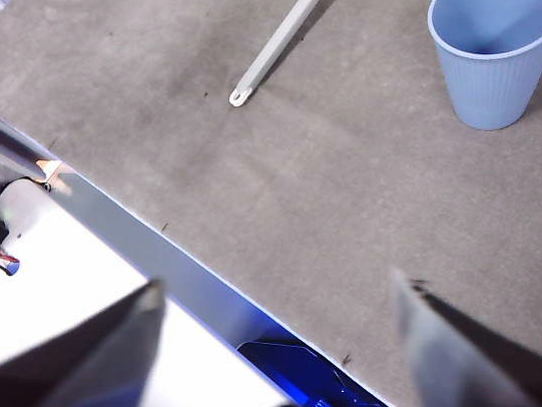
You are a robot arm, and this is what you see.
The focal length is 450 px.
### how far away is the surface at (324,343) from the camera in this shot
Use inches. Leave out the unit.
13.8

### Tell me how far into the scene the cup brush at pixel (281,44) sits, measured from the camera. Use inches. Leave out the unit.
18.6

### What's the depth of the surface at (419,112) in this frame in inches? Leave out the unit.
15.5

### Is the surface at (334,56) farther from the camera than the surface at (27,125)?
No

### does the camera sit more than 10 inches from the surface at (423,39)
Yes

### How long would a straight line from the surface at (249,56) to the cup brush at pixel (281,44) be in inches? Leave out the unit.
1.6

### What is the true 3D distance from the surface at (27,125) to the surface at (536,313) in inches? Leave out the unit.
23.2

